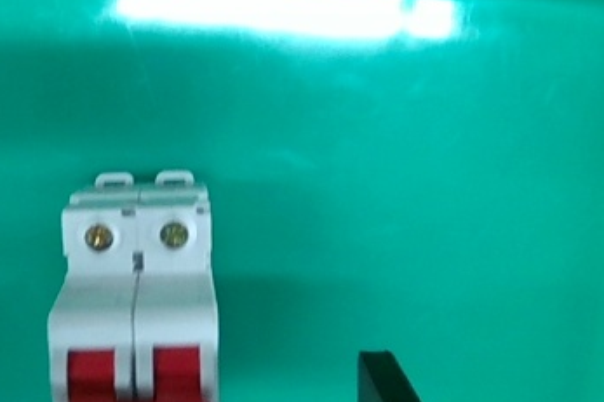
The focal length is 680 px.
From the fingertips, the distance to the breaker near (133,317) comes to 19 millimeters.
